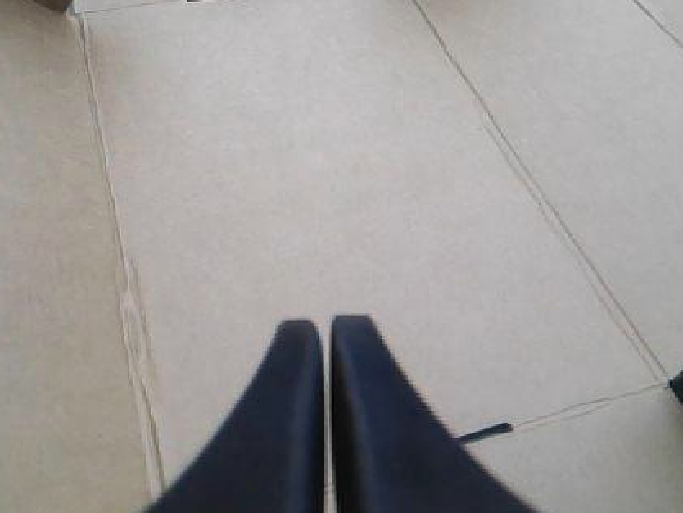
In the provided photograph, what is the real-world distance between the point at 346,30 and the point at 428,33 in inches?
1.74

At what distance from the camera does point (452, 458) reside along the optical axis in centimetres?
8.2

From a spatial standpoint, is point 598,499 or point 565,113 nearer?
point 598,499

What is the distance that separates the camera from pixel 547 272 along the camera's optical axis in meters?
0.334

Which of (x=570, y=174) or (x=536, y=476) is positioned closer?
(x=536, y=476)

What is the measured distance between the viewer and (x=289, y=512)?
0.073 metres

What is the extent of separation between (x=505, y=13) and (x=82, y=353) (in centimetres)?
29.0

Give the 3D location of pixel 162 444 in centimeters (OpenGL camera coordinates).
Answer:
(-6.1, -6.3, -28.3)

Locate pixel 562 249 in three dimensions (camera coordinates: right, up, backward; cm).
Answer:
(9.1, 0.3, -34.1)

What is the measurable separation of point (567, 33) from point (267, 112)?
0.171 meters

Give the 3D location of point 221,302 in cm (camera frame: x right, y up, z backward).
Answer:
(-4.7, -1.8, -31.9)

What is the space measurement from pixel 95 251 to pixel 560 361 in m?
0.185

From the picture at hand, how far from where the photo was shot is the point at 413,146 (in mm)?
374

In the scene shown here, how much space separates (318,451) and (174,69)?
33.7cm

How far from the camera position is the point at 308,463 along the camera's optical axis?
0.085m

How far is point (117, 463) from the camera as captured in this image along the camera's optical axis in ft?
0.885

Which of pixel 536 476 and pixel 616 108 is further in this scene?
pixel 616 108

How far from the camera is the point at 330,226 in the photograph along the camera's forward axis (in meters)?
0.344

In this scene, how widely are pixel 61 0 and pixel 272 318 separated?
8.69 inches

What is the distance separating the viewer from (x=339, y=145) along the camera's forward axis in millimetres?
374

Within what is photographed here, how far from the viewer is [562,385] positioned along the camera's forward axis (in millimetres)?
303
